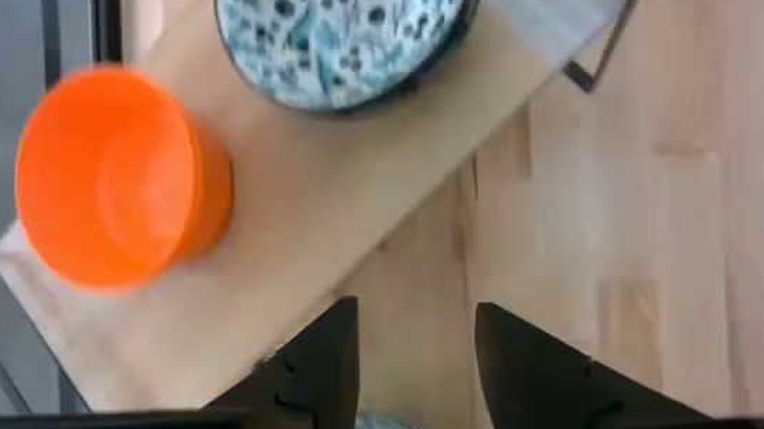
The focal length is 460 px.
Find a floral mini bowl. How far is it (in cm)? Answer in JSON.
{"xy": [337, 44], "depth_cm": 21.5}
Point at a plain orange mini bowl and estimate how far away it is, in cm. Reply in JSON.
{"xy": [123, 170], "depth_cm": 27.6}
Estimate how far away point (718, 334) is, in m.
0.33
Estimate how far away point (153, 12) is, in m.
0.45
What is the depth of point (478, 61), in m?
0.23
